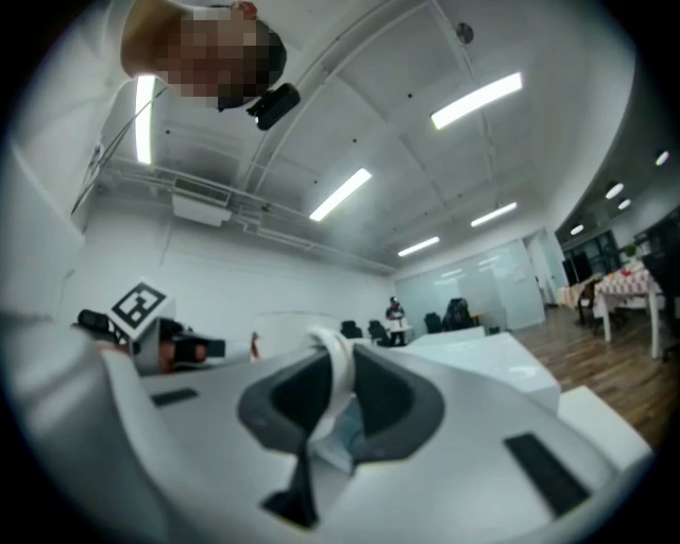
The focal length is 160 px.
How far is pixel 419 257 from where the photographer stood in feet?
17.42

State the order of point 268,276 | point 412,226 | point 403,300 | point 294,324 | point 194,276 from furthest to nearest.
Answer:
point 403,300 > point 412,226 > point 268,276 > point 194,276 > point 294,324

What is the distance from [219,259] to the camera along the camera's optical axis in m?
2.58

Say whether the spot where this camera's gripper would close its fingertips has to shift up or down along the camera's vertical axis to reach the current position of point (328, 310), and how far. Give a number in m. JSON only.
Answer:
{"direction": "down", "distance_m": 0.951}

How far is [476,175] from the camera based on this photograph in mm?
2800

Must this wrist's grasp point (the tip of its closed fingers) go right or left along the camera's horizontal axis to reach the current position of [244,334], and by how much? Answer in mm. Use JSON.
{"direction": "left", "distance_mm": 1735}

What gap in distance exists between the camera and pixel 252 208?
8.610 ft

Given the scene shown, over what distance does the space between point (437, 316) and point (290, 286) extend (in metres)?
4.16

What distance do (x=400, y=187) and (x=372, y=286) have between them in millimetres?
3027

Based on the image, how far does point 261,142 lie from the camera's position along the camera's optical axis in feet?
5.56

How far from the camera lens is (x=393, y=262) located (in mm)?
5853

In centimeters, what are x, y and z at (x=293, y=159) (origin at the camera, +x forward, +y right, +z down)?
(239.8, -86.2, -189.0)

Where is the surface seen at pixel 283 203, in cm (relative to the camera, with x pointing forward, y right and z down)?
(339.3, -138.3, -150.0)

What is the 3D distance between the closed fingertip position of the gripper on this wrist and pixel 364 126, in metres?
2.92

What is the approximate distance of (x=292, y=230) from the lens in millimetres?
3491

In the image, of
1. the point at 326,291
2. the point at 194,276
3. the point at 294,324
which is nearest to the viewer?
the point at 294,324

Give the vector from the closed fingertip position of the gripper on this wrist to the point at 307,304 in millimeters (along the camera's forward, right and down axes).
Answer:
(3355, -791, 740)

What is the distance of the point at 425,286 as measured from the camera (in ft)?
16.14

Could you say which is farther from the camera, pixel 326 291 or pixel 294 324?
pixel 326 291

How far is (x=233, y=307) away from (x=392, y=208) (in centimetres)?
427.5

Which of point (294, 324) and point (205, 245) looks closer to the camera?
point (294, 324)

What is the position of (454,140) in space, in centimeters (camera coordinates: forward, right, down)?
(210.0, 202.0, -234.0)

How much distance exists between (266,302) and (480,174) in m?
5.54

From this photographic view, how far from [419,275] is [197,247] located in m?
6.06

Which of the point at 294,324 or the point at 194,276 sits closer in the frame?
the point at 294,324

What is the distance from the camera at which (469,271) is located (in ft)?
12.85

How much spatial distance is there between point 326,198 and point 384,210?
2.30 m
